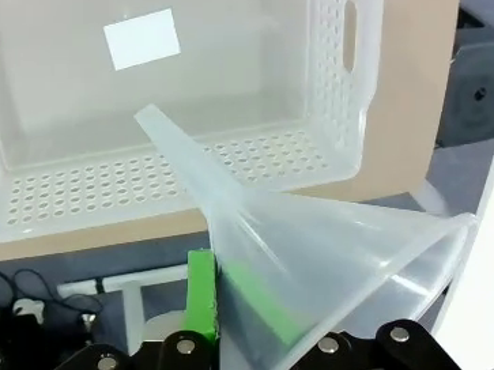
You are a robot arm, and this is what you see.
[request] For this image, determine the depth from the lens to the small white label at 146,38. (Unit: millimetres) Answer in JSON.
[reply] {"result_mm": 350}
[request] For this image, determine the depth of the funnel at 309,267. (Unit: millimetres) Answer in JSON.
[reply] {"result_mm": 124}
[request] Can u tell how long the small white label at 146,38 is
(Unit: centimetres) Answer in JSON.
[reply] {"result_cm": 4.9}
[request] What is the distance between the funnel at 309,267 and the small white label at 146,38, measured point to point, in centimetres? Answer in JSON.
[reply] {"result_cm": 26.5}
